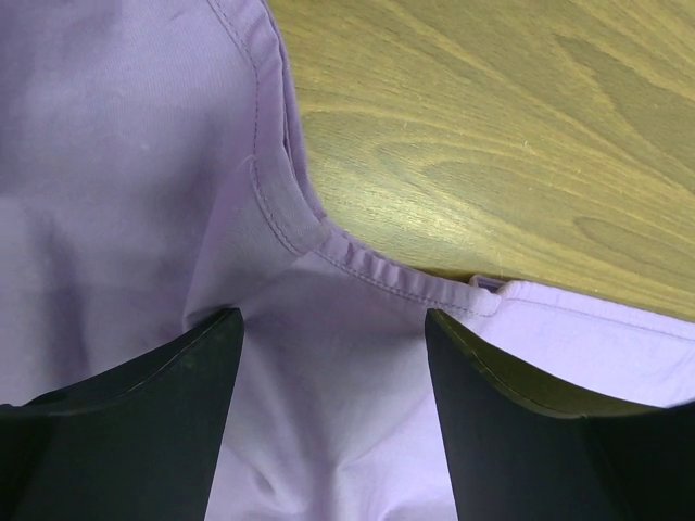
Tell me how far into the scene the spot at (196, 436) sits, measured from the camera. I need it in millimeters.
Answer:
approximately 106 millimeters
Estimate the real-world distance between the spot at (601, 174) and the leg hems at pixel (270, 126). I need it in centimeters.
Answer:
approximately 17.2 centimeters
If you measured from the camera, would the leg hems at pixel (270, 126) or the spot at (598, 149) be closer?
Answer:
the leg hems at pixel (270, 126)
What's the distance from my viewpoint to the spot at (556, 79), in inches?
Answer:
approximately 7.7 inches
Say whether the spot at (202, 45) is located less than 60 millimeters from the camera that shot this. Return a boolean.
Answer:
false
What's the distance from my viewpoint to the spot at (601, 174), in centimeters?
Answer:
approximately 21.8 centimeters
